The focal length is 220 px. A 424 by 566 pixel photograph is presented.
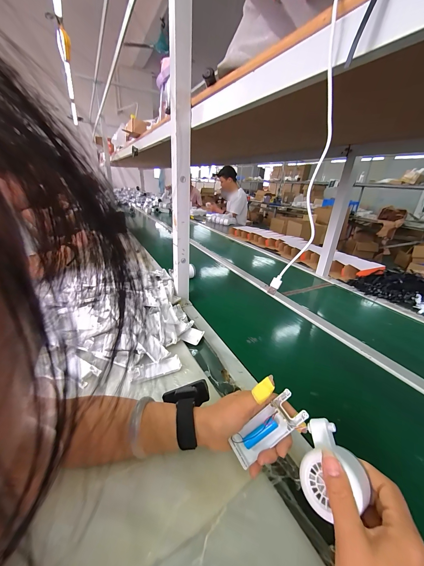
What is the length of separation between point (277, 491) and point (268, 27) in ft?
2.262

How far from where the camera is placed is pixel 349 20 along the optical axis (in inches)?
9.20

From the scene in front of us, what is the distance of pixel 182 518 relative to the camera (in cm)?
26.0

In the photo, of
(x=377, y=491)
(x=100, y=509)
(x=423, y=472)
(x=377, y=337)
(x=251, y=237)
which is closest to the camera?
(x=377, y=491)

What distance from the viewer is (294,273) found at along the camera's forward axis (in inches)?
45.60

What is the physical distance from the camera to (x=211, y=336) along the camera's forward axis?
57.9cm

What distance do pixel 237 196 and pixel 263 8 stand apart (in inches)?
98.39

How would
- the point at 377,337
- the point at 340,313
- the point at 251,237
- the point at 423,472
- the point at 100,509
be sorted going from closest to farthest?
1. the point at 100,509
2. the point at 423,472
3. the point at 377,337
4. the point at 340,313
5. the point at 251,237

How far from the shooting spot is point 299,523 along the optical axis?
26.5cm

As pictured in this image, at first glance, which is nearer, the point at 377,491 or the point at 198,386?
the point at 377,491

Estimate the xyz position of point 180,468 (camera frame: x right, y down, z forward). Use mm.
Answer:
(-42, 248, 296)

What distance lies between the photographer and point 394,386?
0.501m

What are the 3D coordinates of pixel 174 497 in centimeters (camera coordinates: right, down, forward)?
(-4.7, 26.6, 27.5)

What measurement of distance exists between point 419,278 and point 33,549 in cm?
134.6

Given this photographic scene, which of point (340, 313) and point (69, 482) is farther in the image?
point (340, 313)

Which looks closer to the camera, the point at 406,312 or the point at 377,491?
the point at 377,491

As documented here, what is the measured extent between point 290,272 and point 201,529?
1.066 metres

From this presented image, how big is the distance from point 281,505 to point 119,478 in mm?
209

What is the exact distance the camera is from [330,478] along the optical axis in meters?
0.210

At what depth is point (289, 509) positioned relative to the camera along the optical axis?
0.277 m

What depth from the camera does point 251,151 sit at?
1.127m

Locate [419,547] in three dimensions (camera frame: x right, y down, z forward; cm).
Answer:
(17.1, 21.7, 18.1)

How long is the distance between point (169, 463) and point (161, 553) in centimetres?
7.7
